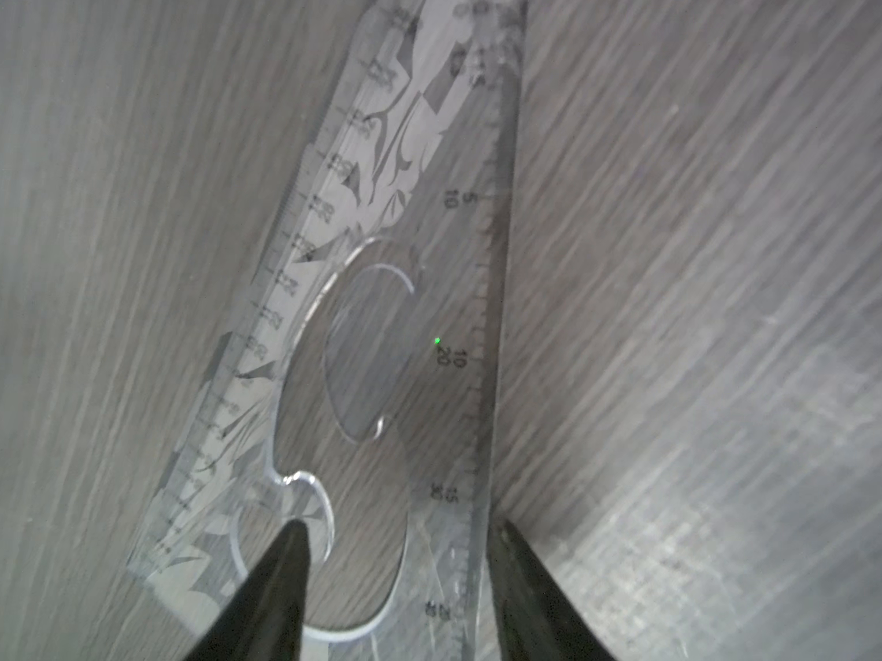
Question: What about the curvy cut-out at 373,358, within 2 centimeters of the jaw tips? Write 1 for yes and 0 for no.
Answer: 0

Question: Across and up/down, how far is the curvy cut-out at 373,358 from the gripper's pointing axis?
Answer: Left 1.1 centimeters and up 3.3 centimeters.

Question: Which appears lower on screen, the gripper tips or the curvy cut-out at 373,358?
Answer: The gripper tips.

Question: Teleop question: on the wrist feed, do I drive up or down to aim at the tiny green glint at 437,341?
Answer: Up.

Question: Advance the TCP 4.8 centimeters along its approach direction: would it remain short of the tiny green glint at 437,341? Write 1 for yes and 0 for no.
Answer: 0

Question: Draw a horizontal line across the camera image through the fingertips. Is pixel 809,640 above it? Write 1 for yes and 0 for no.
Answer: 0.

